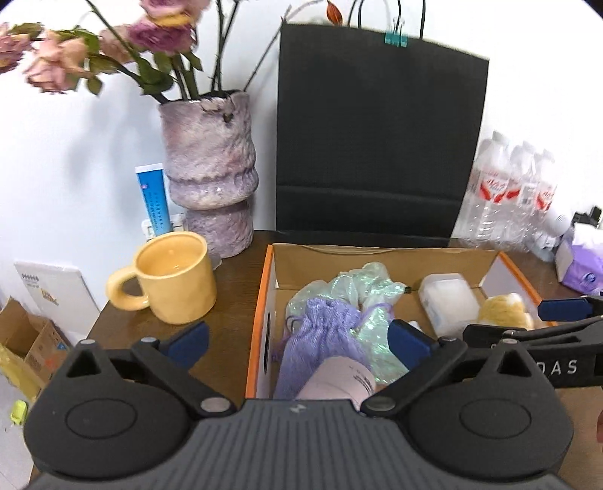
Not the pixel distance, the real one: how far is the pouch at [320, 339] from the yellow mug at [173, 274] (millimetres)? Straight line: 163 mm.
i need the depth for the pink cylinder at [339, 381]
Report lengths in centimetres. It's about 20.4 cm away.
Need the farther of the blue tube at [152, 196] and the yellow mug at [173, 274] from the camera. That's the blue tube.
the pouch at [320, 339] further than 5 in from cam yes
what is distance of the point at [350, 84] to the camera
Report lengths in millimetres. The point at [350, 84] sits about 263 mm away.
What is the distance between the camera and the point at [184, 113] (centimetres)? About 28.0 cm.
